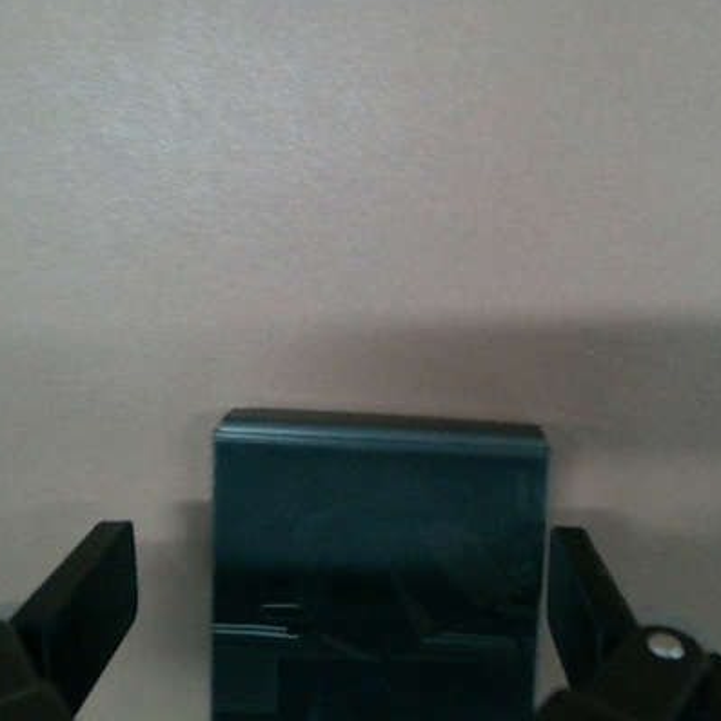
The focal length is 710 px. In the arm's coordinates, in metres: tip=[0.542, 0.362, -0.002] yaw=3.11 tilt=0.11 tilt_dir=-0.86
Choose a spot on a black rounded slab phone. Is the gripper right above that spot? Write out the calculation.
Black rounded slab phone: at (380, 558)
Where the gripper would land: (348, 543)
Offset right in the picture: about 0.009 m
Offset up in the picture: about 0.000 m
Picture right, in the arm's axes = (cos(yaw), sin(yaw)) = (cos(3.11), sin(3.11)) = (-1.000, 0.032)
Picture up, in the arm's axes = (-sin(yaw), cos(yaw)) = (-0.032, -1.000)
Move = offset right * picture right + offset up * picture up = 0.009 * (-1.000, 0.032) + 0.000 * (-0.032, -1.000) = (-0.009, 0.000) m
Target = tip + move = (0.542, 0.362) + (-0.009, 0.000) = (0.533, 0.362) m
Distance to move = sqrt((-0.009)^2 + 0.000^2) = 0.009 m
Lined up (within 0.02 m)? 0.009 < 0.02, so yes
